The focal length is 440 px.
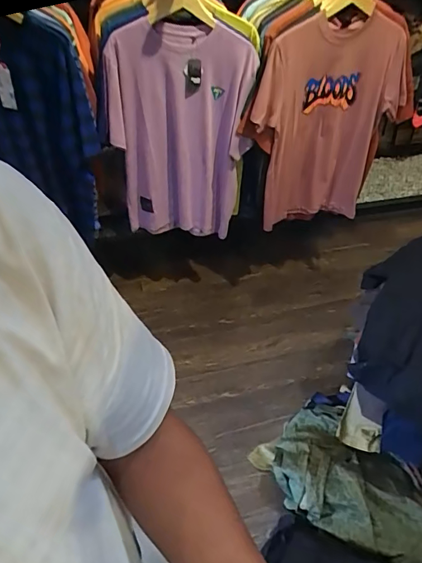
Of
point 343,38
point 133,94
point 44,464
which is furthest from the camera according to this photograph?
point 133,94

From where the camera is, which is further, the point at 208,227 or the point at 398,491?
the point at 208,227

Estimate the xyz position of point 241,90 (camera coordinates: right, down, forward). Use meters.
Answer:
(0.099, -0.622, 1.428)

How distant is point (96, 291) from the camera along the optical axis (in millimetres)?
343

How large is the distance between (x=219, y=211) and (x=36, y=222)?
1.461m

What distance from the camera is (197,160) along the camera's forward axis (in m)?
1.629

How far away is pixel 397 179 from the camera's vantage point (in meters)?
2.291

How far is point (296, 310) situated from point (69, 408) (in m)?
1.658

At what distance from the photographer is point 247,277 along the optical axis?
2005 mm

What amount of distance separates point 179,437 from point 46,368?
0.614 ft

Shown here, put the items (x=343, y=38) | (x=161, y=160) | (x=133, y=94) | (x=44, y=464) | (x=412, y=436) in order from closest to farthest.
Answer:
(x=44, y=464) → (x=412, y=436) → (x=343, y=38) → (x=133, y=94) → (x=161, y=160)

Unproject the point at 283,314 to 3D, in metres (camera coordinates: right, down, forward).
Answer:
(0.316, 0.144, 1.898)

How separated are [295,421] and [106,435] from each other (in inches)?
49.48

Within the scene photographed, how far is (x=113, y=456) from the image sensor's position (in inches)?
15.97

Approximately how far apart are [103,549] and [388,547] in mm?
1082

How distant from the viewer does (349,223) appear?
219.6cm

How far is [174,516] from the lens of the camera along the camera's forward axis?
1.276ft

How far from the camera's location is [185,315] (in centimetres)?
189.5

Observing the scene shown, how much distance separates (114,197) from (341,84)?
3.342 feet

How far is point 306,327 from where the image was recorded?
1.827 m

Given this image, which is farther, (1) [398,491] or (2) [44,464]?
(1) [398,491]

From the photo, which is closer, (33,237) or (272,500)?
(33,237)

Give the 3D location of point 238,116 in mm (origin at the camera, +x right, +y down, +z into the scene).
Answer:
(93, -555, 1471)
